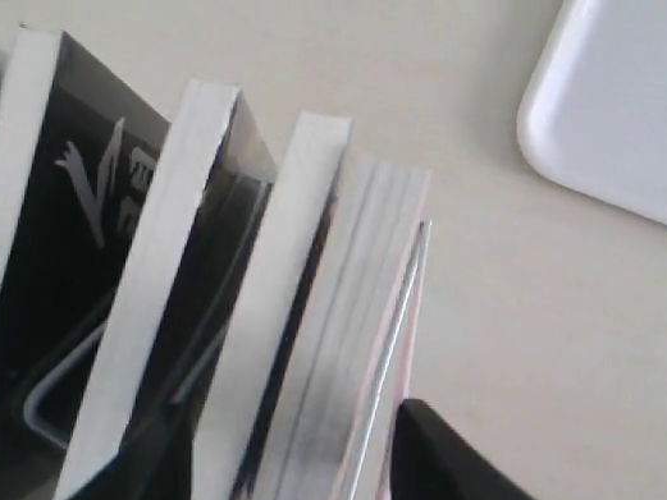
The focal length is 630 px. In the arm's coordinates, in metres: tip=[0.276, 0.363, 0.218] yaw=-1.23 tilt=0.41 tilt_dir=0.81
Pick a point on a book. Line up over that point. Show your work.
Book: at (74, 143)
Where the gripper would land: (299, 436)
Error right in the image ≈ -0.063 m
Error up in the image ≈ 0.066 m
Image right, in the arm's axes = (cos(yaw), sin(yaw)) = (cos(-1.23), sin(-1.23)) = (0.334, -0.942)
Image up, in the arm's axes = (-sin(yaw), cos(yaw)) = (0.942, 0.334)
Move = error right · image right + error up · image up = -0.063 · (0.334, -0.942) + 0.066 · (0.942, 0.334) = (0.041, 0.081) m
Target = tip + move = (0.276, 0.363) + (0.041, 0.081) = (0.317, 0.444) m
Length of the move = √(0.041² + 0.081²) = 0.091 m
Already lined up (within 0.02 m)? 0.091 ≥ 0.02, so no
